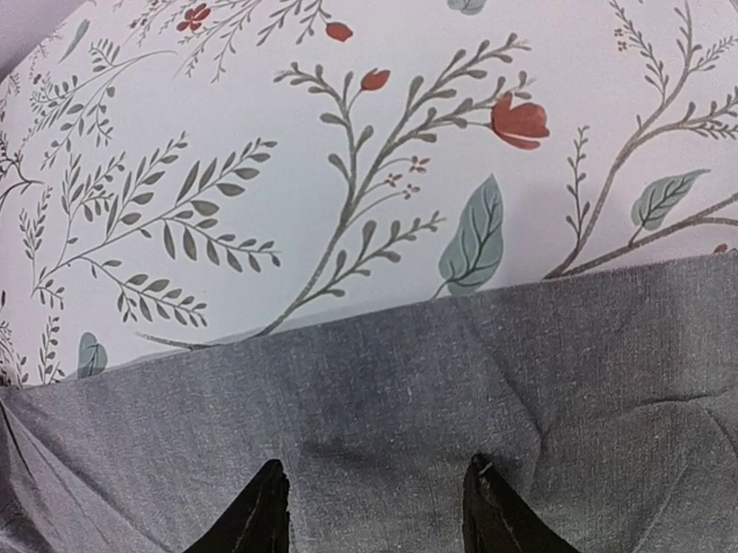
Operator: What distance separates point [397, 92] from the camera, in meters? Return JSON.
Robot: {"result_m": 0.103}
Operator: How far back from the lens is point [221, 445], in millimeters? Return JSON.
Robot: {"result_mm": 112}
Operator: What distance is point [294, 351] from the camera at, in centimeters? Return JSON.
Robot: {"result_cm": 10.8}
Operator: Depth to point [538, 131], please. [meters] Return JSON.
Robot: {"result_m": 0.094}
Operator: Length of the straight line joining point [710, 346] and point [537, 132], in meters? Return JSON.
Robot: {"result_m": 0.077}
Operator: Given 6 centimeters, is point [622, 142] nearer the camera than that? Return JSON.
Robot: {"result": false}
